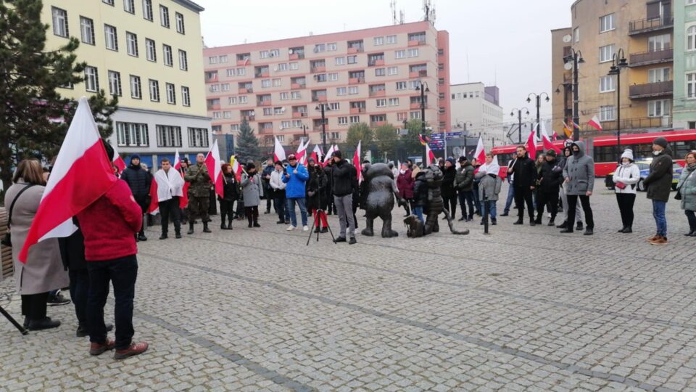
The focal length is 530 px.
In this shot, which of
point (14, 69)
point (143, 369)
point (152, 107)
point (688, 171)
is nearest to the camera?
point (143, 369)

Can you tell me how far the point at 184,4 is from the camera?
142 ft

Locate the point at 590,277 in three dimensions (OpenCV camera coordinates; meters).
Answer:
(3.41, 1.15, 7.41)

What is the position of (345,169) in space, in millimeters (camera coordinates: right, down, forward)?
(-53, -555, 11039)

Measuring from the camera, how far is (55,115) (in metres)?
14.4

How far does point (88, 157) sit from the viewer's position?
14.5 ft

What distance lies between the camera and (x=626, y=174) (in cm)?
1063

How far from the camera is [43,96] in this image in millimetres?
14070

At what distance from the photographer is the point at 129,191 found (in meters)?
4.70

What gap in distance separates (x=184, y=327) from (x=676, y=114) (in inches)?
1963

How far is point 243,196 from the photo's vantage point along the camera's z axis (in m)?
15.1

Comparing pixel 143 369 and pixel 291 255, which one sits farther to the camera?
pixel 291 255

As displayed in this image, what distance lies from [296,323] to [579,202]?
10045 mm

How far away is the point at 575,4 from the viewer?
55.6 metres

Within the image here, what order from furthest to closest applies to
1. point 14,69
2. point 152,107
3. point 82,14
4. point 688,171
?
point 152,107, point 82,14, point 14,69, point 688,171

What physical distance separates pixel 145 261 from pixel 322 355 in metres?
6.06

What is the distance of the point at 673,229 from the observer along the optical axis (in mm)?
11602

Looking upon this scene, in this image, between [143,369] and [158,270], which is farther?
[158,270]

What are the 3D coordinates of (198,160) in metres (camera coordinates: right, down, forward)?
(-3.84, -0.90, 13.51)

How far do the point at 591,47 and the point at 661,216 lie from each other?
1932 inches

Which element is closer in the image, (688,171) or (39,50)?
(688,171)

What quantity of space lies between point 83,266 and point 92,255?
0.64m

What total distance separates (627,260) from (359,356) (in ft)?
19.0
